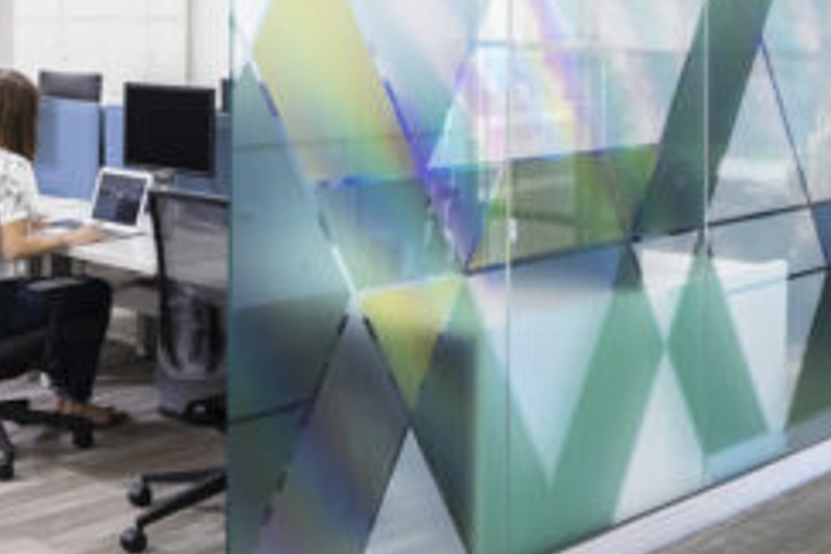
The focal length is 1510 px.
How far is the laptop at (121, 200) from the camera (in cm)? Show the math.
Edge pixels: (121, 167), (121, 233)
Actual span: about 21.7 cm
Span in the image = 233 - 167 = 66 px
Depth = focal length * actual span / span in the image = 1510 * 21.7 / 66 = 496.5 cm
